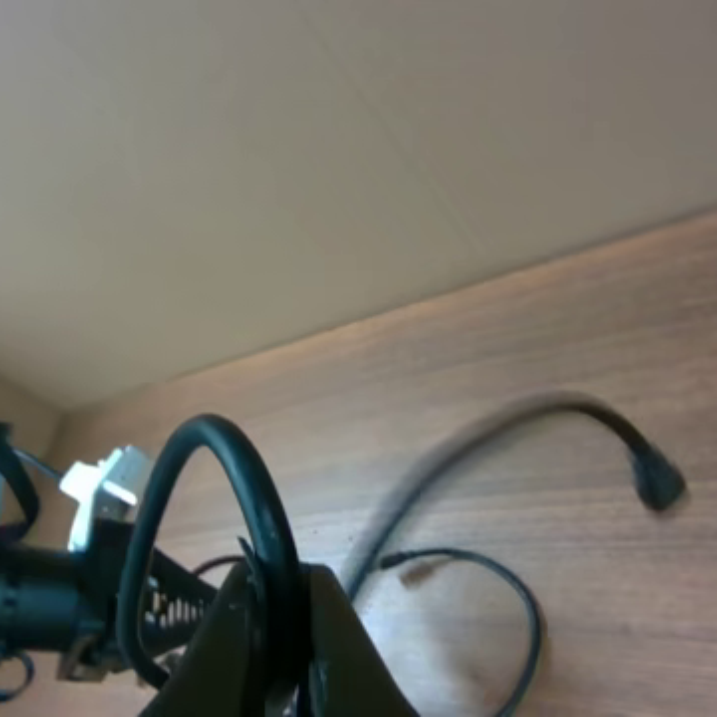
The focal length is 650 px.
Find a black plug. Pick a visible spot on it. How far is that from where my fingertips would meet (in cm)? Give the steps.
Where the fingertips would meet: pixel (284, 594), depth ≈ 9.5 cm
Black plug: pixel (658, 477), depth ≈ 43.4 cm
Ahead = object depth − fingertip depth = 43.4 − 9.5 = 33.9 cm
Right of the fingertips ≈ 25.2 cm
Down from the fingertips ≈ 4.6 cm
Straight-line distance = √(ahead² + right² + down²) = √(33.9² + 25.2² + 4.6²) = 42.5 cm
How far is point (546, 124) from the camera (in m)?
0.494
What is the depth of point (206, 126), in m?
0.565
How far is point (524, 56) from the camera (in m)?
0.455
